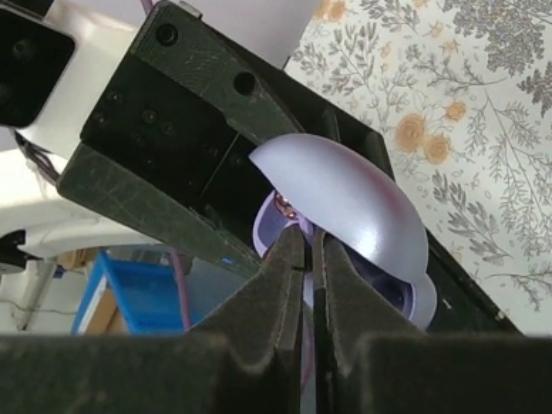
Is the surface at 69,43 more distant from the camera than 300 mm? no
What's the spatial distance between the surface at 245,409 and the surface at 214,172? 181 mm
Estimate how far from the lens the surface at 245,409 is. 49 mm
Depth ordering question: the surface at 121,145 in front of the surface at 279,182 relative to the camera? no
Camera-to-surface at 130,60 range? 206 mm
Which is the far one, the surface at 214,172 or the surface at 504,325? the surface at 504,325
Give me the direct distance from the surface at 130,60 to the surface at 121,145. 33 mm
